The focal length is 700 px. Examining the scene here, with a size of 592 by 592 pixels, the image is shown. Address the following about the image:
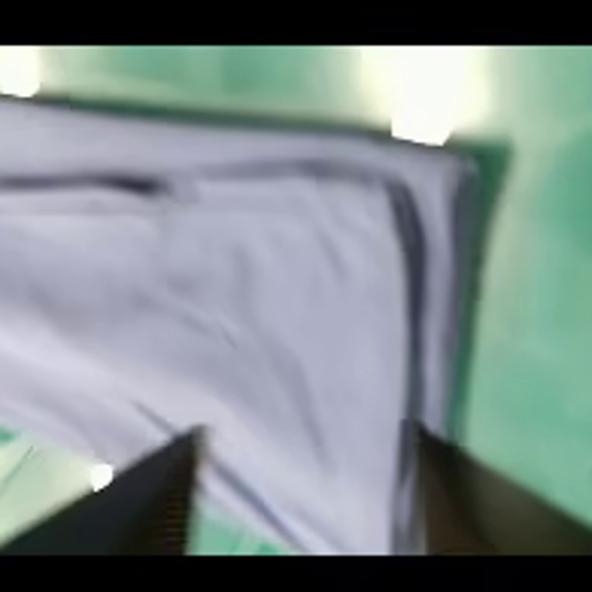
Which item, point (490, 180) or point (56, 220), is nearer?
point (490, 180)

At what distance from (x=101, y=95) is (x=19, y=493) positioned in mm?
294

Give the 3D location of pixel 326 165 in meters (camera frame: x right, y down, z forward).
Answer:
(0.010, -0.043, 0.236)

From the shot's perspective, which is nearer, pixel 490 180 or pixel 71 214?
pixel 490 180

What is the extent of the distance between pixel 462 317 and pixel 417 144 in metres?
0.059

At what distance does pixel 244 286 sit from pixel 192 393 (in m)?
0.069

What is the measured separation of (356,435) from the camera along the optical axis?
0.274 metres

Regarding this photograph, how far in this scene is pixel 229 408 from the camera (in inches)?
12.06

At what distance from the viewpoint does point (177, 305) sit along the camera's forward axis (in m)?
0.298

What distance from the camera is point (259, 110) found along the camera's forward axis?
0.243m

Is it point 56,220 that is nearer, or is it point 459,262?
point 459,262

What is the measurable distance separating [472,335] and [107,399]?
7.77 inches

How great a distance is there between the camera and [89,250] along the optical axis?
1.028ft

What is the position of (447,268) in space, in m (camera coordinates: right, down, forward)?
(0.049, -0.009, 0.228)

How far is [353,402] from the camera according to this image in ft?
0.880

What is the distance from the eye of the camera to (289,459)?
30.0 cm

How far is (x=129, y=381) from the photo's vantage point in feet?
1.099

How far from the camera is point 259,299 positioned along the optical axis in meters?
0.272

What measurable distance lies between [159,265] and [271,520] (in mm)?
132

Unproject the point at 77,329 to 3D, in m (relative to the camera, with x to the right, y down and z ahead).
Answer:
(-0.107, 0.016, 0.338)

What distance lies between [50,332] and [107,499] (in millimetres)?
249
